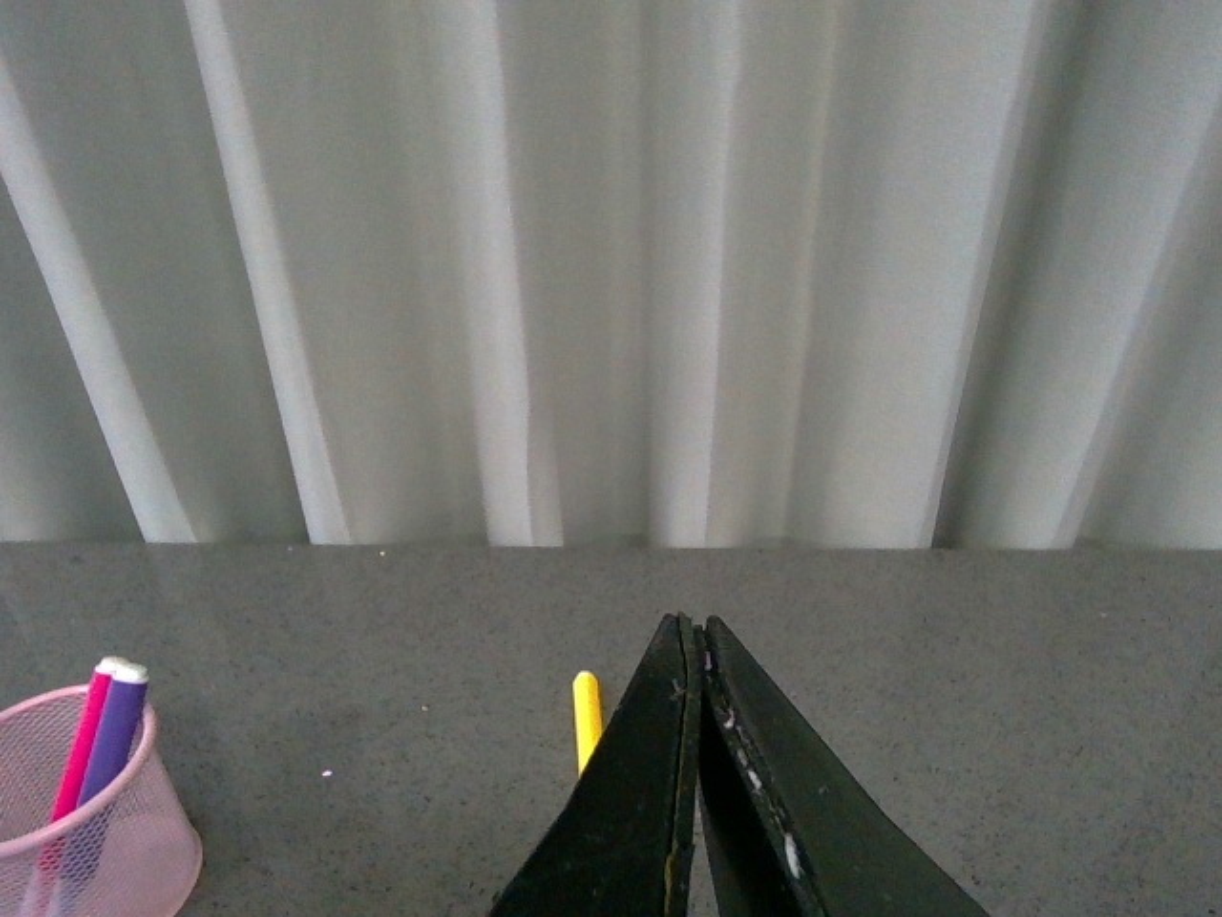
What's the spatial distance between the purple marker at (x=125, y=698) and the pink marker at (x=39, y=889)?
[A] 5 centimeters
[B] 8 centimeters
B
